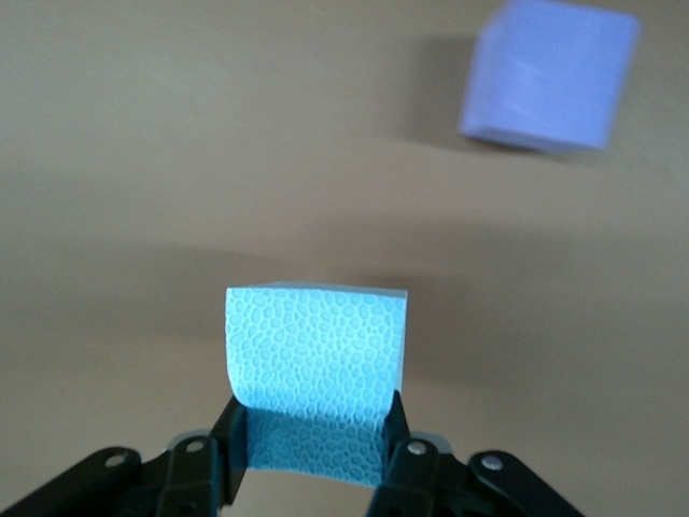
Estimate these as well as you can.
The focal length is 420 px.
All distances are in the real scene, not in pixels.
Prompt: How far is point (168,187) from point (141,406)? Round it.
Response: 17 cm

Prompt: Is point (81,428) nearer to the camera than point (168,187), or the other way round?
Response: Point (168,187)

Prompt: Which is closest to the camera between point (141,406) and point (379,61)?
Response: Point (379,61)

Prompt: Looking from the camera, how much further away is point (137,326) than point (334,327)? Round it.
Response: 17 cm

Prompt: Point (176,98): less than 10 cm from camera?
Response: No

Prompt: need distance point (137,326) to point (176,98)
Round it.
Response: 16 cm

